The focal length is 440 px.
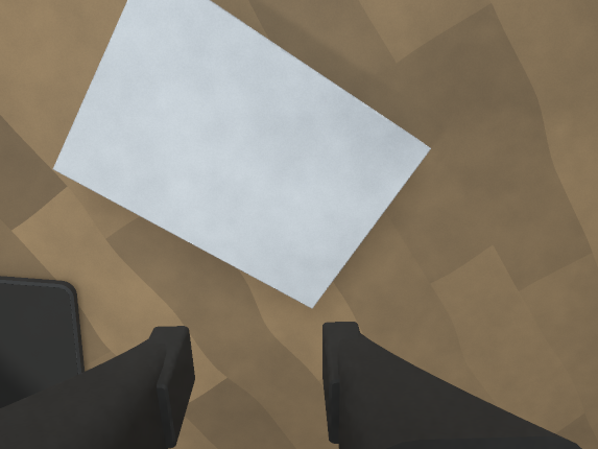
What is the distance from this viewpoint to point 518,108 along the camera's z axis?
0.904 feet

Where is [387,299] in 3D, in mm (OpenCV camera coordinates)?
(66, 55, 327)

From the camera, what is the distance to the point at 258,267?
0.277m

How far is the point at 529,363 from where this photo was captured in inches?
13.82

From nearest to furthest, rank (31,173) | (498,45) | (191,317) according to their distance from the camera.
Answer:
1. (498,45)
2. (31,173)
3. (191,317)

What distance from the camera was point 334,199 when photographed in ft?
0.854

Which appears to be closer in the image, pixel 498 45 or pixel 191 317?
pixel 498 45

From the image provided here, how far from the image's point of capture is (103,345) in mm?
339

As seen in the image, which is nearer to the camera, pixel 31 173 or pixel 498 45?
pixel 498 45

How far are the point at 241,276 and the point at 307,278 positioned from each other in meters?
0.060

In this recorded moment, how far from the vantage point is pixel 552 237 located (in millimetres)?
310

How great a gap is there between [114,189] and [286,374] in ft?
0.643

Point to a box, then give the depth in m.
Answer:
(234,141), 0.246 m

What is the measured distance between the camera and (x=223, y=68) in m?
0.232

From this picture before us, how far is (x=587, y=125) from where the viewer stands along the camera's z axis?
280mm

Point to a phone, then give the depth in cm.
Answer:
(27, 334), 32.4 cm

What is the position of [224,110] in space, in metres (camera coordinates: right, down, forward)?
(-0.041, -0.063, 0.240)

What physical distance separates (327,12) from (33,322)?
0.295 m

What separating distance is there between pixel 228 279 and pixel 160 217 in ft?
0.255
